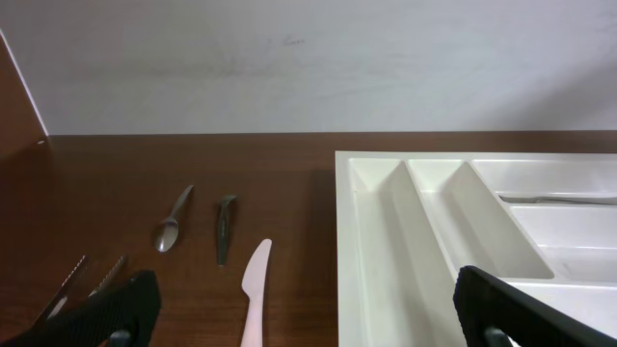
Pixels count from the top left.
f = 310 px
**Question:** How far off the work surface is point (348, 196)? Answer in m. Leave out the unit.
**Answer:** 0.051

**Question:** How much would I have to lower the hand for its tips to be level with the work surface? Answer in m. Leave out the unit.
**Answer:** 0.168

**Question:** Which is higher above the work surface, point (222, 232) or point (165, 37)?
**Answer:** point (165, 37)

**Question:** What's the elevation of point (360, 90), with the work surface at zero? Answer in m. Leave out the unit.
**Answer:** 0.081

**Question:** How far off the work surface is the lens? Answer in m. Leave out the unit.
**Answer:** 0.246

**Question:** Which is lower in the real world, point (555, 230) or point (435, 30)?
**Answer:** point (555, 230)

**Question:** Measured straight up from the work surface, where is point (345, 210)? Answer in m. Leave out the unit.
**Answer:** 0.051

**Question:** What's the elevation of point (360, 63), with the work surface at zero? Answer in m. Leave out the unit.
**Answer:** 0.128

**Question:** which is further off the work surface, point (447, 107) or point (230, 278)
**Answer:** point (447, 107)

